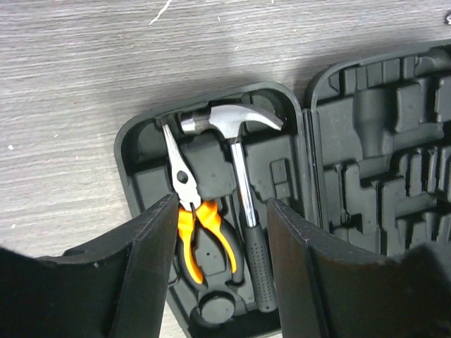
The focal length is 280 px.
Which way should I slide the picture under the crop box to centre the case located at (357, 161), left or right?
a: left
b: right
a
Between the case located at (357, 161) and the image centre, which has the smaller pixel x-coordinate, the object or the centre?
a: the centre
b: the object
a
